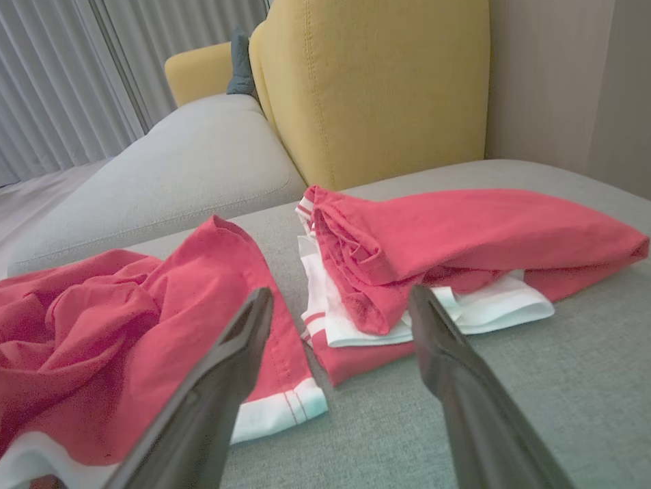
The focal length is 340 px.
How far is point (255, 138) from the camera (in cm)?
91.7
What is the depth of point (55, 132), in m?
3.093
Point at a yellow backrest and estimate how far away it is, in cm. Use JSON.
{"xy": [370, 63], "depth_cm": 47.3}
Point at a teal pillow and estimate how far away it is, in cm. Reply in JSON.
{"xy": [242, 86], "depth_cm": 212.3}
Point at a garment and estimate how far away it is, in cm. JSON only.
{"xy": [442, 238], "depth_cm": 20.0}
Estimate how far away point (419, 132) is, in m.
0.540
